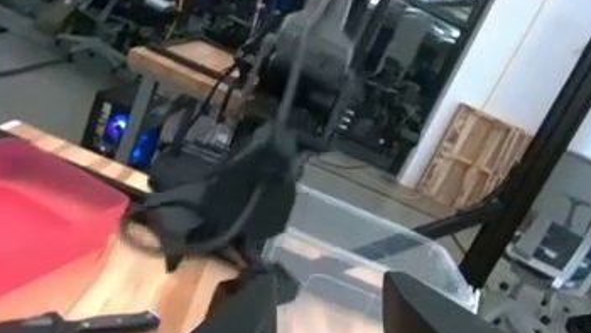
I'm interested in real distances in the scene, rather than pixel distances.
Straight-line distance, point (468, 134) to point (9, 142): 189.7 in.
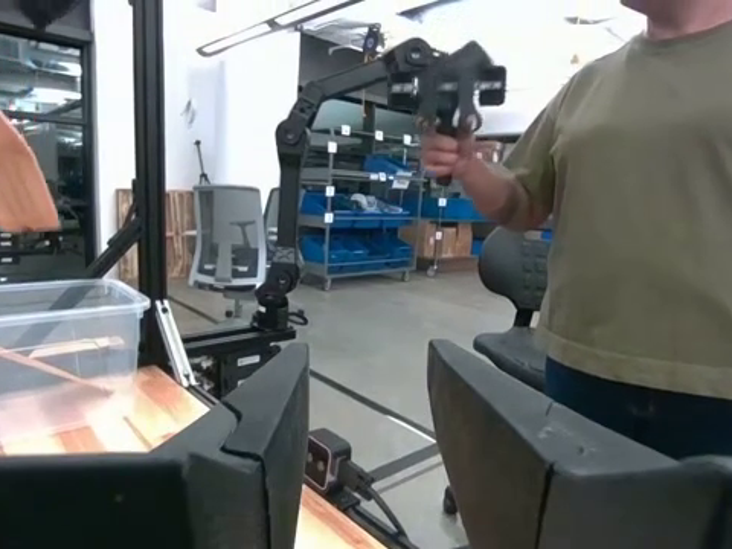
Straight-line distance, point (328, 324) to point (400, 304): 43.9 in.
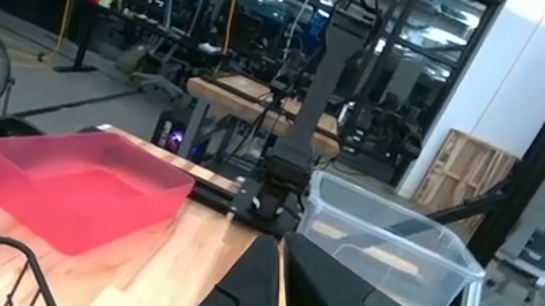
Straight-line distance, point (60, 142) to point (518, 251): 120.3 in.
